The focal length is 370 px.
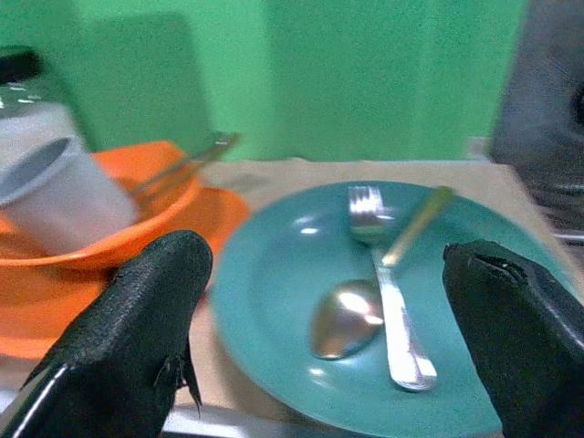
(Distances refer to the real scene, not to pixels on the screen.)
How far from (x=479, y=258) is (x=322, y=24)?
0.364m

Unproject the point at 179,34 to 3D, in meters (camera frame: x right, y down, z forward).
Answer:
(-0.126, -0.204, 0.405)

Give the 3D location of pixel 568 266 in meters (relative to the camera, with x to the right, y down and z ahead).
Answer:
(0.209, 0.036, 0.281)

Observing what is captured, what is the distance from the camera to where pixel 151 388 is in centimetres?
6.7

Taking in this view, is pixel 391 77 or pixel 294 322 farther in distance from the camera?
pixel 391 77

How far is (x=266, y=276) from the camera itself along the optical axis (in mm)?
276

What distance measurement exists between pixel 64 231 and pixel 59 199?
24mm

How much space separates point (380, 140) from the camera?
441mm

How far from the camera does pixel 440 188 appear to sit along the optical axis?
31.7 cm

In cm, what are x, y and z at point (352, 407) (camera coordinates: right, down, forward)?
(3.0, 9.4, 18.7)

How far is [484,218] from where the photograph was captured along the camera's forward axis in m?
0.291

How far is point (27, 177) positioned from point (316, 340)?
0.257 meters

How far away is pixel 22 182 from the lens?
290 mm

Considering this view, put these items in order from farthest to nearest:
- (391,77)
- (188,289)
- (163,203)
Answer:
1. (391,77)
2. (163,203)
3. (188,289)

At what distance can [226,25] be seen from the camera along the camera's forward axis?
15.51 inches

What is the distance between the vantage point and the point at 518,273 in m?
0.074

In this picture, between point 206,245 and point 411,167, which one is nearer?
point 206,245

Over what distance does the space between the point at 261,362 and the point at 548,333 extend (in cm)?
16.6

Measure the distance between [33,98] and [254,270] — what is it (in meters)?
0.339

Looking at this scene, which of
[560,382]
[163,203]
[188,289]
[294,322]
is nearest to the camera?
[560,382]

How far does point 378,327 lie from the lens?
0.240 meters

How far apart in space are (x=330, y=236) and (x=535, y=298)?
24.8 cm

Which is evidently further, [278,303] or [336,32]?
[336,32]
